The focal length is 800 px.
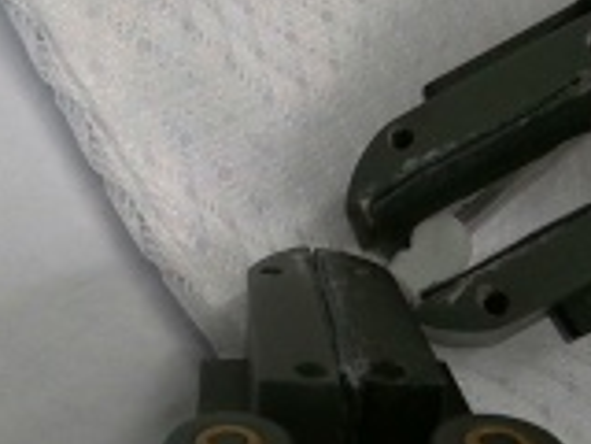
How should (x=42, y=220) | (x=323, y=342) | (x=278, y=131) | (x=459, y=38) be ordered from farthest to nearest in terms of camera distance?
1. (x=459, y=38)
2. (x=278, y=131)
3. (x=42, y=220)
4. (x=323, y=342)

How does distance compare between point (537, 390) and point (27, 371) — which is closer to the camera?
point (27, 371)

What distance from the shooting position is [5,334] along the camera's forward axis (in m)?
0.097

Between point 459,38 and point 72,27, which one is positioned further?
point 459,38

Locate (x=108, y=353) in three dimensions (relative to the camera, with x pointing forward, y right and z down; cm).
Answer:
(10.4, -2.5, 1.7)

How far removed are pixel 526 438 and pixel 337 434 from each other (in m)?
0.017

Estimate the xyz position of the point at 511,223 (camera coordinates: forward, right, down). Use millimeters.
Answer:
(149, 39, 1)

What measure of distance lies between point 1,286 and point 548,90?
0.077 m

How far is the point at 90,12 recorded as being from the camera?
0.112 m

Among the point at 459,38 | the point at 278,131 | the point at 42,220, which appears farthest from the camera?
the point at 459,38

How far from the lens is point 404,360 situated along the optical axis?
81mm

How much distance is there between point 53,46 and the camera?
0.353 ft

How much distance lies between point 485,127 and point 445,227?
0.66 inches

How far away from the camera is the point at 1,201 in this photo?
10.2cm

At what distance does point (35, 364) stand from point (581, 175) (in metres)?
0.113

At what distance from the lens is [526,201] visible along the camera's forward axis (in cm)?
15.3

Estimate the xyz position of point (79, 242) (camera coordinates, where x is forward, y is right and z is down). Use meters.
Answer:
(0.106, -0.029, 0.003)

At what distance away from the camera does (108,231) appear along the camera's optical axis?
0.356 ft

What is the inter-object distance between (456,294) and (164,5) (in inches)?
2.30

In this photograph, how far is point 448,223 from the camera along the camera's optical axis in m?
0.122

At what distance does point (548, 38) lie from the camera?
11.6cm
